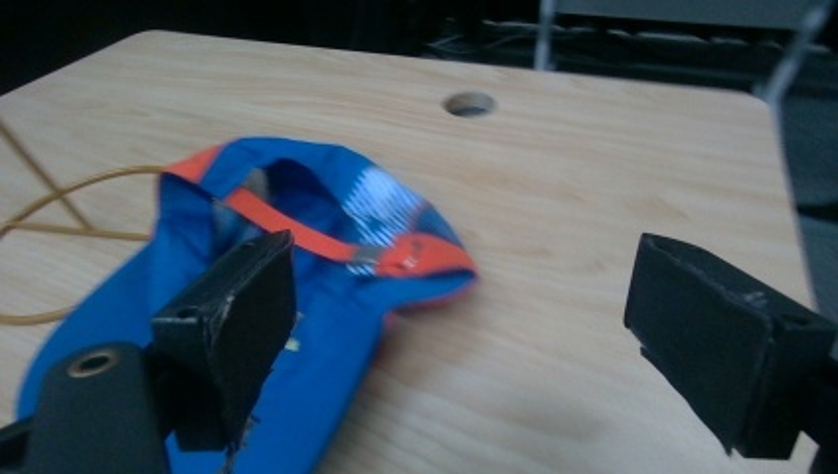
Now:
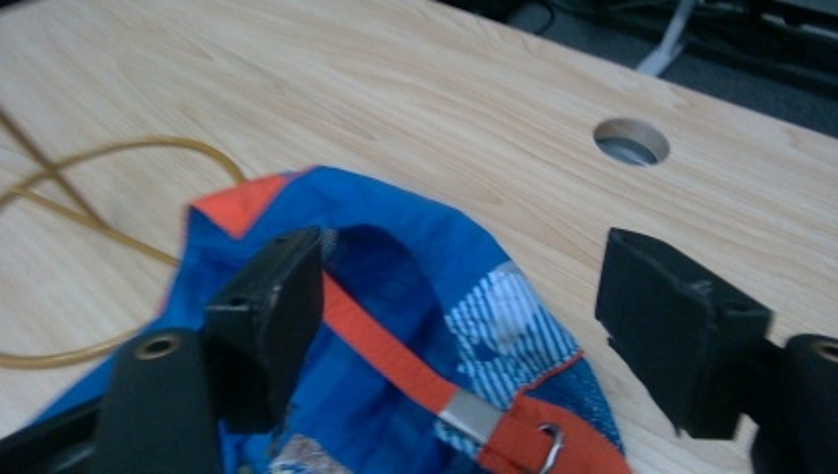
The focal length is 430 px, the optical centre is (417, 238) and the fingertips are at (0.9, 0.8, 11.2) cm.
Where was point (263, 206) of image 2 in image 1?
[211, 161]
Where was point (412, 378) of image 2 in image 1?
[331, 249]
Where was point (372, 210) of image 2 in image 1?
[283, 151]
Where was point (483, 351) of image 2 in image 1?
[371, 222]
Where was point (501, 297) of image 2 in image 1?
[373, 183]
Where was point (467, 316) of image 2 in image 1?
[356, 202]
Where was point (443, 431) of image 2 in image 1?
[353, 269]
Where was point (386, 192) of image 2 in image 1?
[291, 143]
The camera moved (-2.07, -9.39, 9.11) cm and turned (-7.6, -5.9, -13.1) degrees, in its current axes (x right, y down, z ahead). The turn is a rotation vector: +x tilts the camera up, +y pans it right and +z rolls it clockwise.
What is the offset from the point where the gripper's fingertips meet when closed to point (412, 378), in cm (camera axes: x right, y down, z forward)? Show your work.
Match in image 1: (331, 249)
Lens distortion: small
Without the rotation = (331, 249) rotated by (7.6, 5.9, 13.1) degrees = (382, 178)
Parallax in y = 178 - 378 = -200 px
Pixels from centre = 178 - 238 = -60 px
Depth = (focal length * move down - pixels from centre * move ahead) / parallax = (430 * (-9.39) - (-60) * 9.11) / (-200) = (-4037.7 - (-546.6)) / (-200) = -3491.1 / (-200) = 17.5 cm
Right of the camera = (x - centre x) * depth / focal length = (412 - 417) * 17.5 / 430 = -0.2 cm
Down from the camera = (y - centre y) * depth / focal length = (378 - 238) * 17.5 / 430 = 5.7 cm
From the fingertips = (right, down, depth) - fingertips = (-0.2, 5.7, 17.5) - (0.9, 0.8, 11.2) = (-1.1, 4.9, 6.3) cm
Between the fingers? no
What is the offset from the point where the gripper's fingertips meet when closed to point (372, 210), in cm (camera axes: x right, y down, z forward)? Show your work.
Match in image 1: (283, 151)
Lens distortion: small
Without the rotation = (283, 151) rotated by (7.6, 5.9, 13.1) degrees = (355, 69)
Parallax in y = 69 - 210 = -141 px
Pixels from centre = 69 - 238 = -169 px
Depth = (focal length * move down - pixels from centre * move ahead) / parallax = (430 * (-9.39) - (-169) * 9.11) / (-141) = (-4037.7 - (-1539.59)) / (-141) = -2498.11 / (-141) = 17.7 cm
Right of the camera = (x - centre x) * depth / focal length = (372 - 417) * 17.7 / 430 = -1.9 cm
Down from the camera = (y - centre y) * depth / focal length = (210 - 238) * 17.7 / 430 = -1.2 cm
From the fingertips = (right, down, depth) - fingertips = (-1.9, -1.2, 17.7) - (0.9, 0.8, 11.2) = (-2.8, -2.0, 6.5) cm
Between the fingers? no
